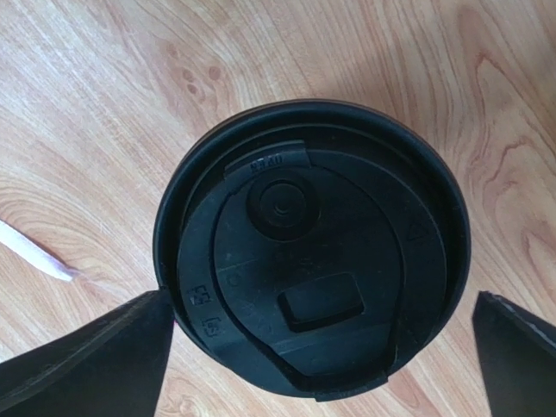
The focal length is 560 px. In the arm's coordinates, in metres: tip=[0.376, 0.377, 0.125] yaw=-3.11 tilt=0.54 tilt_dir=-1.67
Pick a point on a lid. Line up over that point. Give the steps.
Lid: at (313, 225)
Where the gripper would land: (320, 303)
Error right in the picture ~ -0.002 m
Error up in the picture ~ 0.023 m
Picture right, in the arm's axes = (cos(yaw), sin(yaw)) = (cos(-3.11), sin(-3.11)) = (-1.000, -0.032)
Picture up, in the arm's axes = (-sin(yaw), cos(yaw)) = (0.032, -1.000)
Move = error right * picture right + error up * picture up = -0.002 * (-1.000, -0.032) + 0.023 * (0.032, -1.000) = (0.003, -0.023) m
New position = tip + move = (0.376, 0.377) + (0.003, -0.023) = (0.379, 0.354) m
Length of the move = sqrt(0.003**2 + (-0.023)**2) = 0.023 m
Lined up before the move (within 0.02 m)? 0.023 >= 0.02, so no
